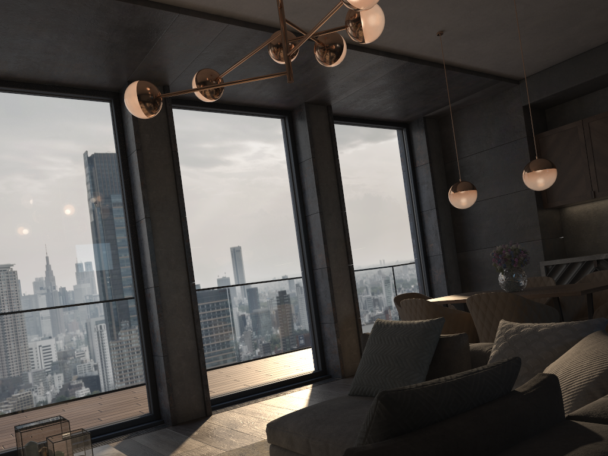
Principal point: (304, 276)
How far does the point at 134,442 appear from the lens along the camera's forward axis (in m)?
4.11

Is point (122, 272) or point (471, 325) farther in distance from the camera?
point (122, 272)

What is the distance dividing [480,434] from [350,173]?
5.39 metres

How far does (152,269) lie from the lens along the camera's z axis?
178 inches

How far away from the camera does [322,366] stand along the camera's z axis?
5795 mm

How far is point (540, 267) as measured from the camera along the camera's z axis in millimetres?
6059

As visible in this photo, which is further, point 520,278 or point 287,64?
point 520,278

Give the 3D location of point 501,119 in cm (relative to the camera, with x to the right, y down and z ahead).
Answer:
(236, -187, 627)

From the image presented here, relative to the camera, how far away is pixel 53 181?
4397 millimetres

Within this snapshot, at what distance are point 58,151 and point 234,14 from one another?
190 centimetres

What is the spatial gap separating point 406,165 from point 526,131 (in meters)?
1.53

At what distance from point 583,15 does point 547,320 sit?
2958 millimetres

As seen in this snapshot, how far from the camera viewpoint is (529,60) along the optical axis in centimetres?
548

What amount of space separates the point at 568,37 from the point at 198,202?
12.8ft

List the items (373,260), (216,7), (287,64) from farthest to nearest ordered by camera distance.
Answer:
1. (373,260)
2. (216,7)
3. (287,64)

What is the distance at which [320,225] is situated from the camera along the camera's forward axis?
5.65 meters

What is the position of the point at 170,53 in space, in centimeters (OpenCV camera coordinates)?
(-106, -177, 415)

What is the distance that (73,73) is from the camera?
14.0 ft

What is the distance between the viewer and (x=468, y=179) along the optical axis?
6.71 meters

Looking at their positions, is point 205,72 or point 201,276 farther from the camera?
point 201,276

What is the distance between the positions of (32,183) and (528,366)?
13.0 feet

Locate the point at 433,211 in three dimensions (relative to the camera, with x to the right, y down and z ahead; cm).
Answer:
(168, -84, 680)

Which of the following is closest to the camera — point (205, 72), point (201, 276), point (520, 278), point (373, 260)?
point (205, 72)
